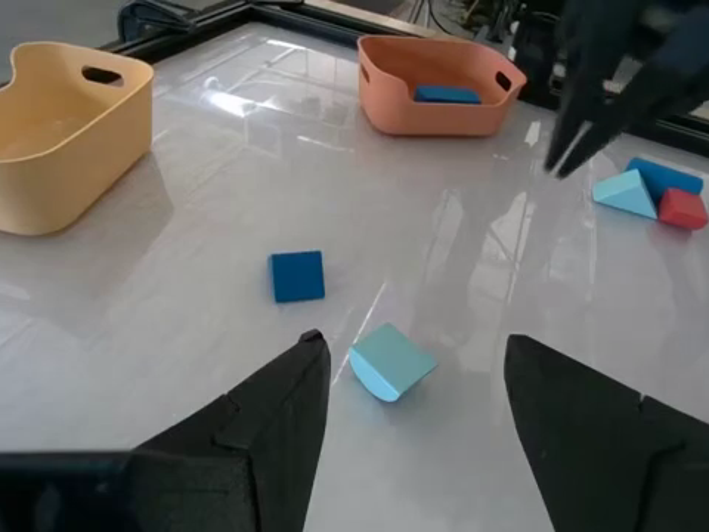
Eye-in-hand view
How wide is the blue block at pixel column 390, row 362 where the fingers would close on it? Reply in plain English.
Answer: For the blue block at pixel column 390, row 362, the width is 33 millimetres.
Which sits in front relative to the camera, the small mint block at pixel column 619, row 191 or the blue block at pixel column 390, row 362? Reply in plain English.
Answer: Out of the small mint block at pixel column 619, row 191 and the blue block at pixel column 390, row 362, closest to the camera is the blue block.
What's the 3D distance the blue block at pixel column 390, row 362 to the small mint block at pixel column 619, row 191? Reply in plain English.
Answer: The small mint block at pixel column 619, row 191 lies at a distance from the blue block at pixel column 390, row 362 of about 302 millimetres.
